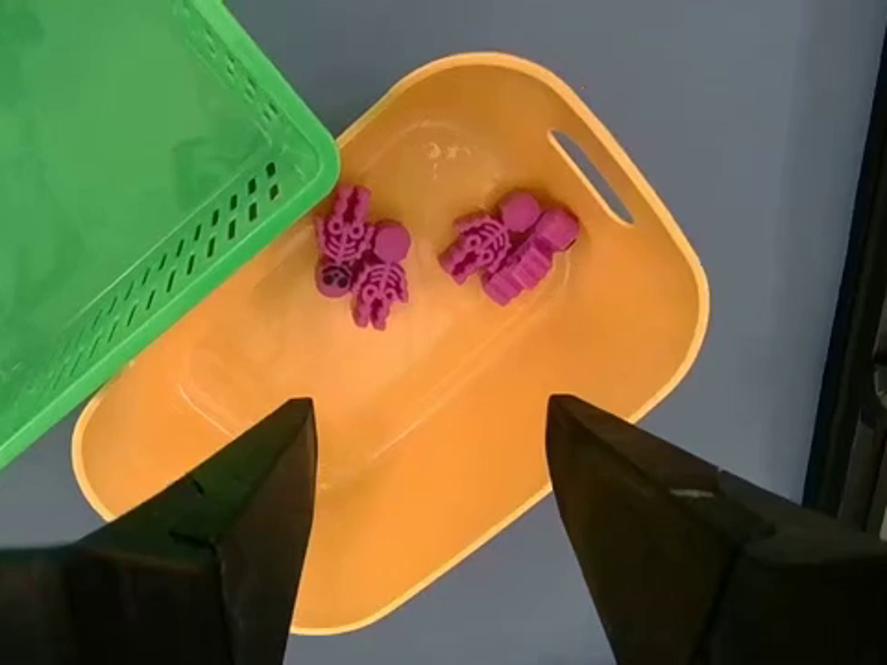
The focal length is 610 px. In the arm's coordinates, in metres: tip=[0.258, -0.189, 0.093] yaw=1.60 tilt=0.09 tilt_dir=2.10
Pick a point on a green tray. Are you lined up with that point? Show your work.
Green tray: at (56, 154)
Where the gripper would land: (383, 303)
Error right in the image ≈ -0.097 m
Error up in the image ≈ 0.046 m
Image right, in the arm's axes = (cos(yaw), sin(yaw)) = (cos(1.60), sin(1.60)) = (-0.029, 1.000)
Image up, in the arm's axes = (-sin(yaw), cos(yaw)) = (-1.000, -0.029)
Move = error right × image right + error up × image up = -0.097 × (-0.029, 1.000) + 0.046 × (-1.000, -0.029) = (-0.043, -0.098) m
New position = tip + move = (0.258, -0.189) + (-0.043, -0.098) = (0.215, -0.287) m
Length of the move = √((-0.043)² + (-0.098)²) = 0.107 m
Lined up (within 0.02 m)? 0.107 ≥ 0.02, so no
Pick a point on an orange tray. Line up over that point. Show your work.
Orange tray: at (431, 388)
Where the gripper would land: (383, 303)
Error right in the image ≈ 0.018 m
Error up in the image ≈ -0.035 m
Image right, in the arm's axes = (cos(yaw), sin(yaw)) = (cos(1.60), sin(1.60)) = (-0.029, 1.000)
Image up, in the arm's axes = (-sin(yaw), cos(yaw)) = (-1.000, -0.029)
Move = error right × image right + error up × image up = 0.018 × (-0.029, 1.000) + (-0.035) × (-1.000, -0.029) = (0.034, 0.019) m
New position = tip + move = (0.258, -0.189) + (0.034, 0.019) = (0.292, -0.170) m
Length of the move = √(0.034² + 0.019²) = 0.039 m
Lined up before moving (within 0.02 m)? 0.039 ≥ 0.02, so no
